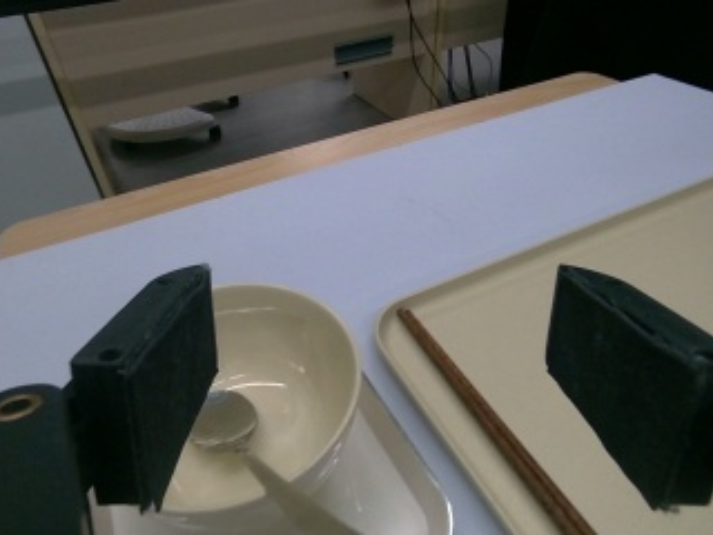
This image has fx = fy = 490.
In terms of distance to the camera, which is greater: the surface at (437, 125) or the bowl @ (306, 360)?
The surface at (437, 125).
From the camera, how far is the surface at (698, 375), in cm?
6.7 cm.
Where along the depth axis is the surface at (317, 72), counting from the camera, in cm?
151.5 cm.
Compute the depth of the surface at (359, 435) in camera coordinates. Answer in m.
0.257 m.
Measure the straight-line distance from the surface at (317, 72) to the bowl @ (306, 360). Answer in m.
1.427 m.
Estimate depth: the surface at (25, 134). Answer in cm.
118.4 cm.
